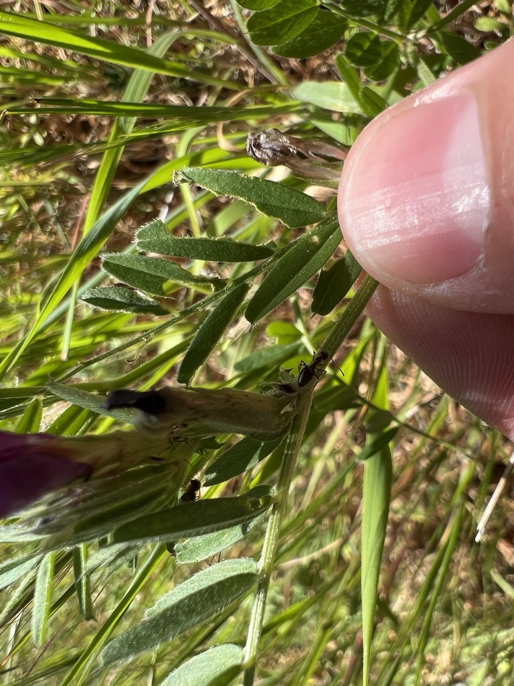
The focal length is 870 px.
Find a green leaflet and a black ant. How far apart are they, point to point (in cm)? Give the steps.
Green leaflet: at (260, 195), depth ≈ 7.2 cm
Black ant: at (306, 374), depth ≈ 7.0 cm
Offset across the image ≈ 1.5 cm
Depth offset = 7.2 - 7.0 = 0.2 cm
Total distance = √(offset across the image² + depth offset²) = √(1.5² + 0.2²) = 1.5 cm
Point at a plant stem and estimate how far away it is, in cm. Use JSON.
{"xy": [288, 473], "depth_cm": 6.8}
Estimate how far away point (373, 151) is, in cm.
7.3
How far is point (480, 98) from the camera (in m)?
0.07
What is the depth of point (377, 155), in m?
0.07
